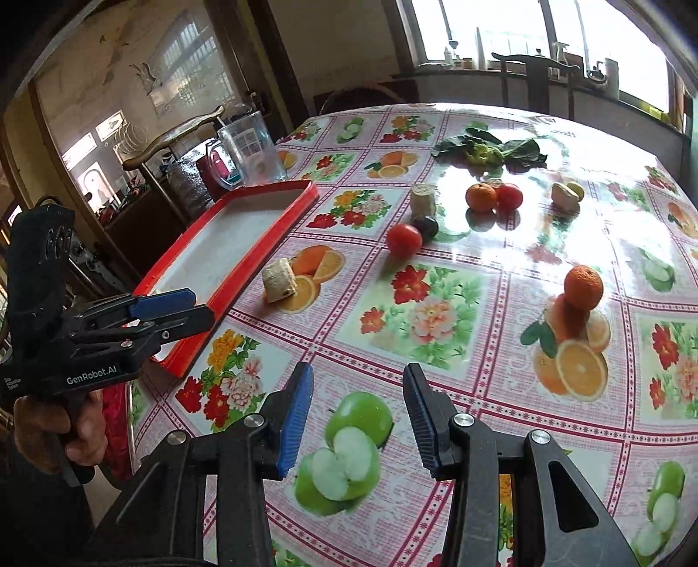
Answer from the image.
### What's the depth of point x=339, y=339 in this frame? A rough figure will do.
It's 0.20 meters away.

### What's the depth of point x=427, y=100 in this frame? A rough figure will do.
It's 1.25 meters away.

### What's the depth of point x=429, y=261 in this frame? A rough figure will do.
It's 0.23 meters away.

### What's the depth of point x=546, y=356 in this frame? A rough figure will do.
It's 0.15 meters away.

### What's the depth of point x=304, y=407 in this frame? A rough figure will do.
It's 0.10 meters away.

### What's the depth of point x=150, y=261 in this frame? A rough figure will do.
It's 1.03 meters away.

